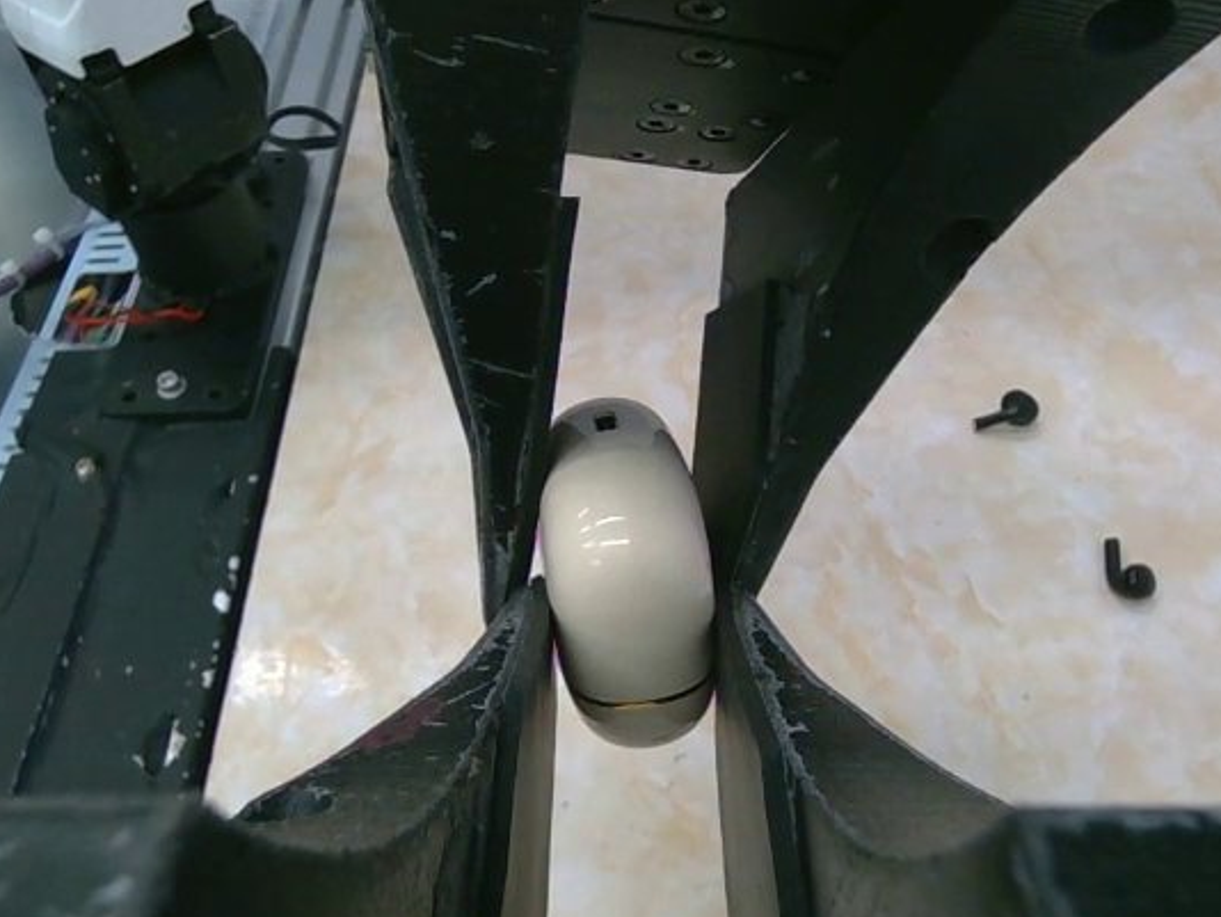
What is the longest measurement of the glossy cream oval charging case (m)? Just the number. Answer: 0.05
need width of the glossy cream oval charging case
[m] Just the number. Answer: 0.02
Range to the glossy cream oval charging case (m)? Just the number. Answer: 0.12
